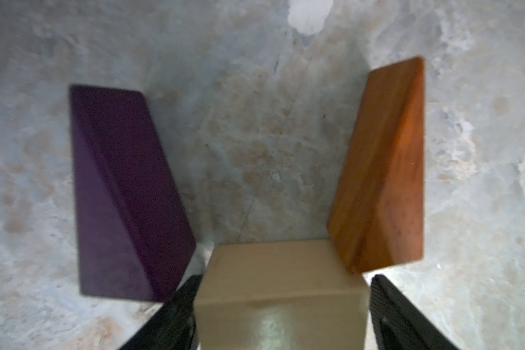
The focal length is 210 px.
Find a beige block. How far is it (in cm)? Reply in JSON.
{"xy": [280, 296], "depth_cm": 6.9}
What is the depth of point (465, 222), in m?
0.10
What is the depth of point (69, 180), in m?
0.08
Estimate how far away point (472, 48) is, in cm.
8.1
